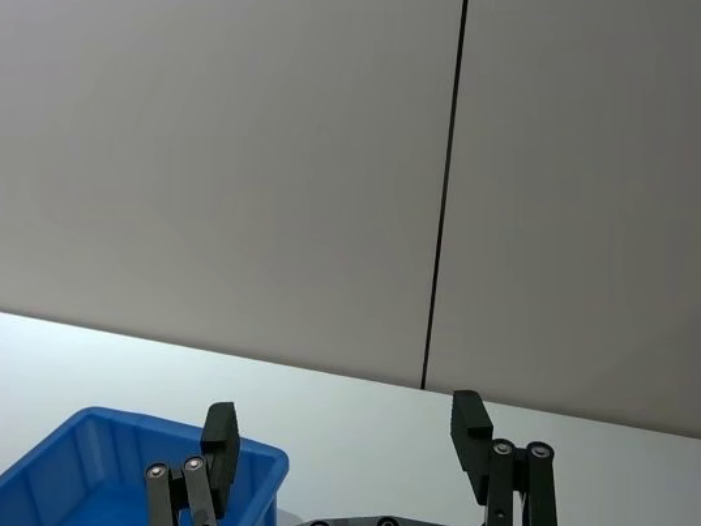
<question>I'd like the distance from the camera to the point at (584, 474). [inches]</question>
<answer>17.9in</answer>
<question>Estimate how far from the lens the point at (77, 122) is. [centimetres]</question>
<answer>56.8cm</answer>
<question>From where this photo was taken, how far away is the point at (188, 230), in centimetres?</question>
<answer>58.1cm</answer>
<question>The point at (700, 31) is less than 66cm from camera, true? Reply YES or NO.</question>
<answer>YES</answer>
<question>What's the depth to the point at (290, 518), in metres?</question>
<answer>0.395m</answer>
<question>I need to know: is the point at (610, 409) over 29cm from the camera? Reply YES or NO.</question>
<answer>YES</answer>
